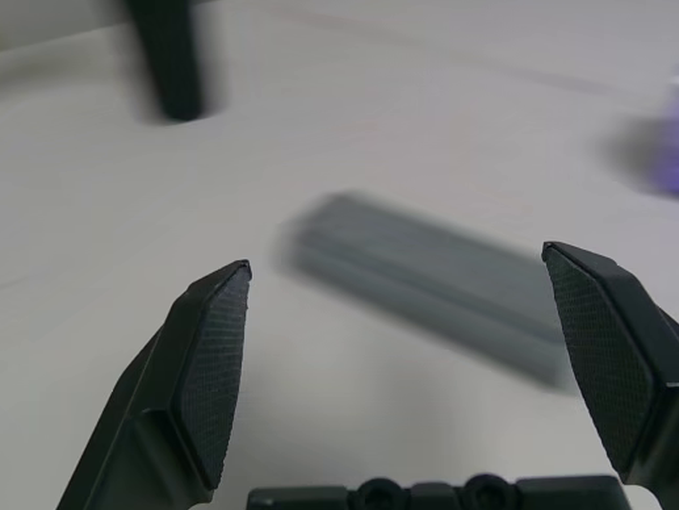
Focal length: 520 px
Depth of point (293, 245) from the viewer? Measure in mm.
299 mm, roughly.
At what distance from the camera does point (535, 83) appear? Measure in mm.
Maybe 453 mm.
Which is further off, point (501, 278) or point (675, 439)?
That's point (501, 278).
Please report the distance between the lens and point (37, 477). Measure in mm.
Approximately 191 mm.
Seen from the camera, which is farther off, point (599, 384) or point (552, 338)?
Point (552, 338) is further.
